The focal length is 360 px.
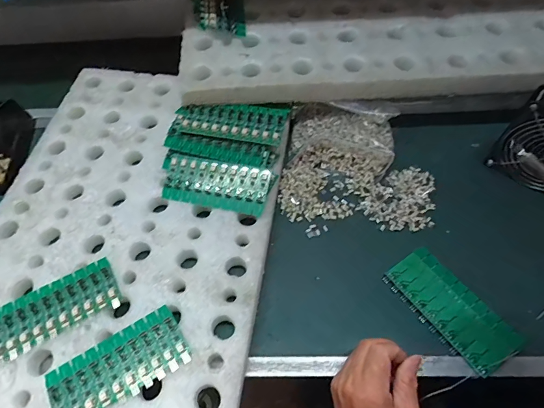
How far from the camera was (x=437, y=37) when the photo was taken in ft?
1.734

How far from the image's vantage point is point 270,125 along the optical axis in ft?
1.641

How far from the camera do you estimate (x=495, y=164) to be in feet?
1.779

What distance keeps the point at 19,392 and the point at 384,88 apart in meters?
0.568

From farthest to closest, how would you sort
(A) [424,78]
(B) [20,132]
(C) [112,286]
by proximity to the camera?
(B) [20,132], (A) [424,78], (C) [112,286]

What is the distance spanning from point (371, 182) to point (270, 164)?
147 mm

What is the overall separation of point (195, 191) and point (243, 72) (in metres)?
0.182

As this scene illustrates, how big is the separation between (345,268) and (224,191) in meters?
0.182

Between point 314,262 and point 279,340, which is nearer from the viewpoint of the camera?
point 279,340

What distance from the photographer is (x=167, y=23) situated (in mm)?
699

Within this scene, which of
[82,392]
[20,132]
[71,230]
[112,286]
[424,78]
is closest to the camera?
[82,392]

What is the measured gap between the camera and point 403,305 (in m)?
0.439

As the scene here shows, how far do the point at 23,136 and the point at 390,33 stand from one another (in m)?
0.584

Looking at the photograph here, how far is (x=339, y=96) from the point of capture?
0.519 m

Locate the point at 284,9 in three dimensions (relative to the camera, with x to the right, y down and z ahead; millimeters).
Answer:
(18, -305, 573)

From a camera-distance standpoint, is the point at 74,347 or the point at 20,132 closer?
the point at 74,347

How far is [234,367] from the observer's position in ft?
1.213

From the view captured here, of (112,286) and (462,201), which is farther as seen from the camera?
(462,201)

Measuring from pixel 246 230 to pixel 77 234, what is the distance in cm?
21.7

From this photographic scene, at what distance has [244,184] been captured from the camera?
47.0cm

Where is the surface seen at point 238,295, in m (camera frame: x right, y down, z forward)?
(-0.039, 0.103, 0.409)

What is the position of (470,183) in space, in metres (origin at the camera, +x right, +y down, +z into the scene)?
(0.299, -0.031, 0.576)

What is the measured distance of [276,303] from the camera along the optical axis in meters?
0.445
